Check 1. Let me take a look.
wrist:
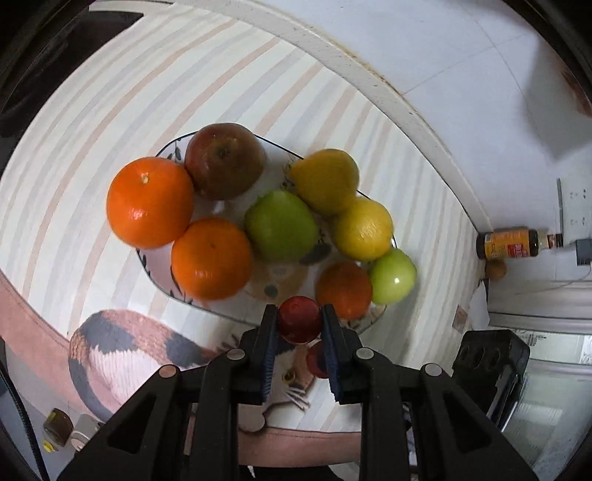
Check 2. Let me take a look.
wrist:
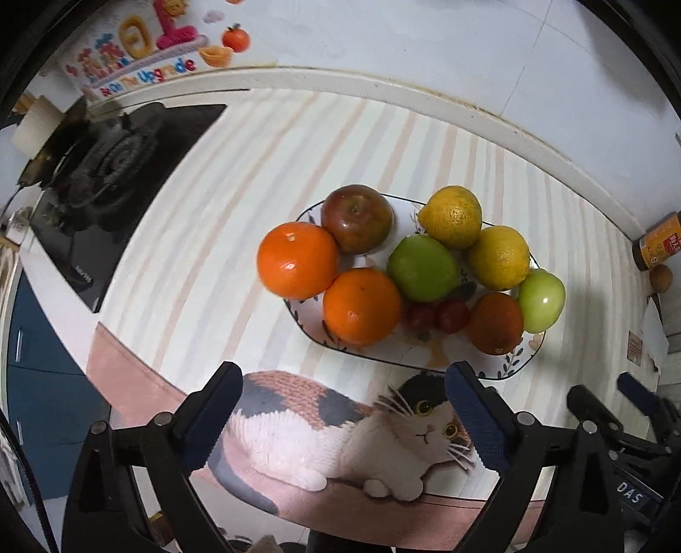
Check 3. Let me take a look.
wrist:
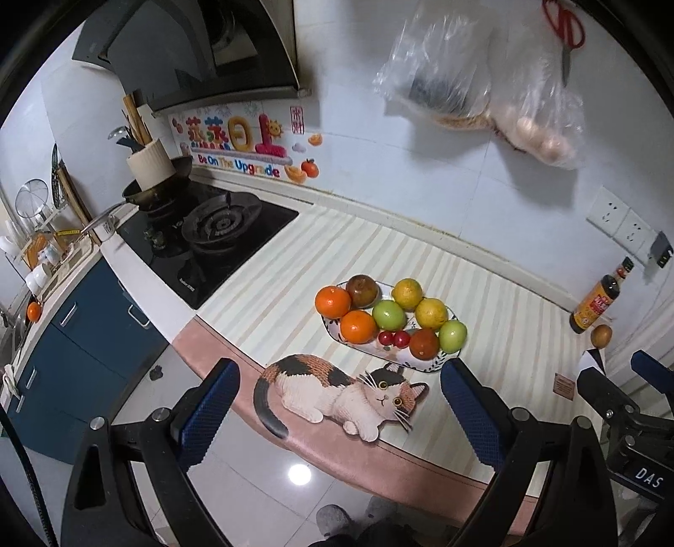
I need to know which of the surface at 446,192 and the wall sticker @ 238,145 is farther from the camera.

The wall sticker @ 238,145.

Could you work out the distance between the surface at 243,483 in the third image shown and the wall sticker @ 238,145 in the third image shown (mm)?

1399 mm.

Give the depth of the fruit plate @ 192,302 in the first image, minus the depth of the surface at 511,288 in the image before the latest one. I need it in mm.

-47 mm.

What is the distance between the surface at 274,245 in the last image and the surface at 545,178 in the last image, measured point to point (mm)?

657 mm.

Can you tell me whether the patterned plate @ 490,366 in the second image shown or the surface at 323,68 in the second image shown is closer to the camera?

The patterned plate @ 490,366 in the second image shown.

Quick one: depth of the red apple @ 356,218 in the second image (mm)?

203 mm.

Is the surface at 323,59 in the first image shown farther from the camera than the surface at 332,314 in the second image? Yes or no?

Yes.

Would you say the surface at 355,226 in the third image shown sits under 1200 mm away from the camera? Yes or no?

Yes.

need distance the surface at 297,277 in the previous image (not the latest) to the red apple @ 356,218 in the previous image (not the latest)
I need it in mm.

67 mm.

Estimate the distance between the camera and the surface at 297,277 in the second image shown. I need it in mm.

186 mm.

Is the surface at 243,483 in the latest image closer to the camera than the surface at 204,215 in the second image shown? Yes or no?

No.

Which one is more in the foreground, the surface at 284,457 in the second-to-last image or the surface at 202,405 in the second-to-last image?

The surface at 202,405 in the second-to-last image.

